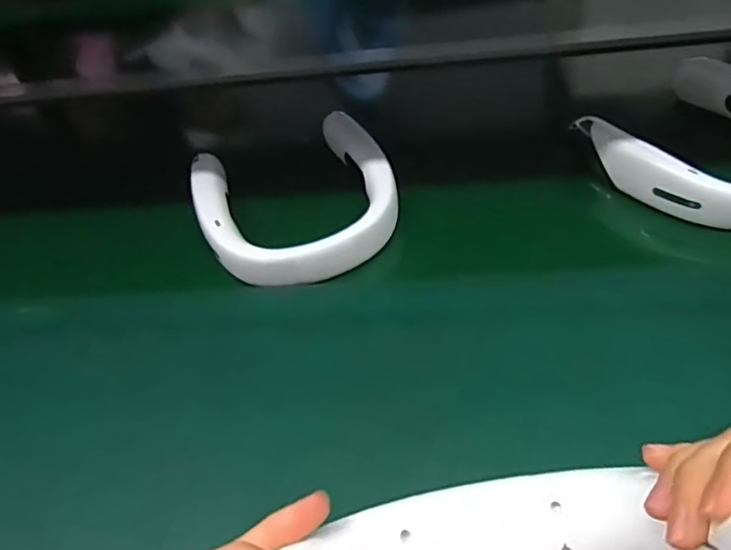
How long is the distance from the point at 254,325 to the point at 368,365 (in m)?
0.129

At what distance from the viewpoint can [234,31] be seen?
6.107 feet

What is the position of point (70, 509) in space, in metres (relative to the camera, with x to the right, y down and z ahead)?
(-0.261, 0.206, 0.534)

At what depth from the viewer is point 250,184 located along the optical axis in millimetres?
2058

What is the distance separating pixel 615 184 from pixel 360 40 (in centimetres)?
102.3

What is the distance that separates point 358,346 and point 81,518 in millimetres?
293

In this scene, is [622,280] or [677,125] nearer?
[622,280]

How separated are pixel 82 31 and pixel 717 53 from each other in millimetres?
1786

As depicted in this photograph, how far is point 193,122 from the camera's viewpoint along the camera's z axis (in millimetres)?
1815

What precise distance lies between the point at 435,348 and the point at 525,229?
0.148 metres

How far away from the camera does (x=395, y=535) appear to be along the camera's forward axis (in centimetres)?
26.1

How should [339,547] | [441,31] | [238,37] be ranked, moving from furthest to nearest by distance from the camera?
[238,37], [441,31], [339,547]

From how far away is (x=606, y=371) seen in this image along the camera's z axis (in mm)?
532

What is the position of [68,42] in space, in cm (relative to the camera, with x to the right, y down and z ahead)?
(-78.2, -61.3, 150.2)

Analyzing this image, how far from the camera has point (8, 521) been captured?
50.9cm

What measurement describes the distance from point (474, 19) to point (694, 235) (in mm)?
955

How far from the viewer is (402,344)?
0.586 meters

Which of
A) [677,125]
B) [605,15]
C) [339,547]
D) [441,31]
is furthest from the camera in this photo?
[605,15]

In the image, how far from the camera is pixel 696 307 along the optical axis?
49.9cm

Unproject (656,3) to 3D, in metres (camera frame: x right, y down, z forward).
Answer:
(0.795, -0.740, 1.521)

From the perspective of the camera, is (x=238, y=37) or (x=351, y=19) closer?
(x=351, y=19)

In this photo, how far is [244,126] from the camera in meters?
1.906
